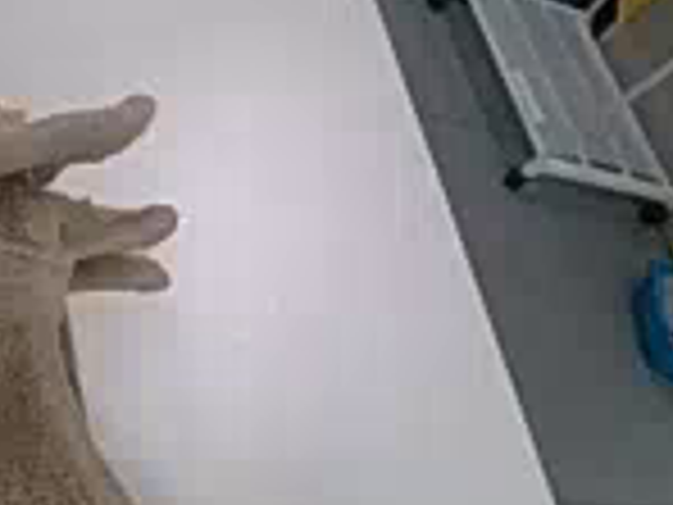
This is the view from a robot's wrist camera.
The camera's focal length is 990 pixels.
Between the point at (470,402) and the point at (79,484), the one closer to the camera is the point at (79,484).
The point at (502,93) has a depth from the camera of eighty-nine inches.
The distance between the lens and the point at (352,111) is eighteen inches.
